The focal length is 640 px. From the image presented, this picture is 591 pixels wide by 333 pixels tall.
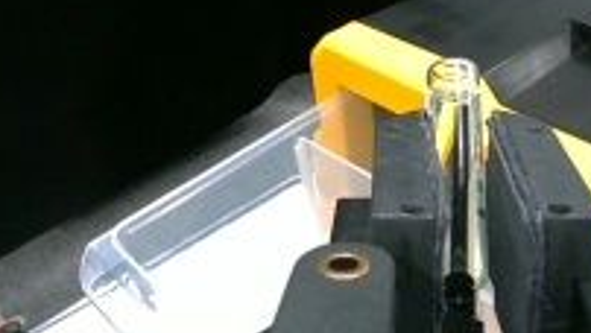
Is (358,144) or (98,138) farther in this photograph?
(98,138)

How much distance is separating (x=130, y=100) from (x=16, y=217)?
12.88 inches

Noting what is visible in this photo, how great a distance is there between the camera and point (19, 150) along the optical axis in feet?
4.449

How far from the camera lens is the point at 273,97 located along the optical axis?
5.602 feet

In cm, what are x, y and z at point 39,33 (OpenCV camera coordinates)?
(-46.7, -25.0, 126.2)

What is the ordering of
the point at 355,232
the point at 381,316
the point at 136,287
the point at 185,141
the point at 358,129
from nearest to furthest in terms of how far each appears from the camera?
the point at 381,316 < the point at 355,232 < the point at 136,287 < the point at 358,129 < the point at 185,141

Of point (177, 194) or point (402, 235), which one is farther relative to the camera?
point (177, 194)

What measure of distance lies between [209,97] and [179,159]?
173mm

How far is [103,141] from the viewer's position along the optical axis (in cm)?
145.6

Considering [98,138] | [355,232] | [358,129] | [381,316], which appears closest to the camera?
[381,316]

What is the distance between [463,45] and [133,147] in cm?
136.0

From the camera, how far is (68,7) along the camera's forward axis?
4.176ft

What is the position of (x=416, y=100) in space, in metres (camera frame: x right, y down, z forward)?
(0.038, -0.020, 0.193)

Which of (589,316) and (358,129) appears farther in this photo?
(358,129)

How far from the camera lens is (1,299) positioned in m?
1.434

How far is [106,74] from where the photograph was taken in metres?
1.385

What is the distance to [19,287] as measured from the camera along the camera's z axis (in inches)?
57.35

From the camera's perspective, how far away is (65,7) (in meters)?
1.267

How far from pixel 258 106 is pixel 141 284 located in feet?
4.902

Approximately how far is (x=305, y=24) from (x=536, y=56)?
1.461 metres

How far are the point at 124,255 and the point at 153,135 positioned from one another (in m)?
1.353

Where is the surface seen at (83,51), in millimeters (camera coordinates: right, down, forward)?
(-410, -231, 1329)

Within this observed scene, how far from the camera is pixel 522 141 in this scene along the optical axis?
9.0 cm
